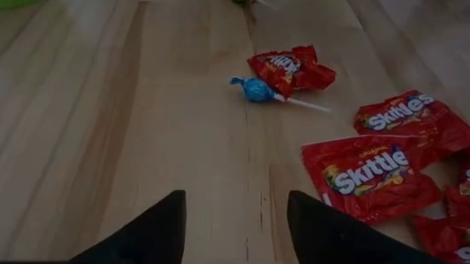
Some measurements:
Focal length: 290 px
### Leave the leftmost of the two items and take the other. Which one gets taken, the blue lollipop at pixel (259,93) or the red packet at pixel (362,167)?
the red packet

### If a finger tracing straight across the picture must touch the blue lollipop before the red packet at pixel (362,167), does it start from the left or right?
left

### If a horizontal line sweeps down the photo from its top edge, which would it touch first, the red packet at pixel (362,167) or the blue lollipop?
the blue lollipop

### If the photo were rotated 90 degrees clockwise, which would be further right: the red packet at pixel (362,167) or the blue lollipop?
the blue lollipop

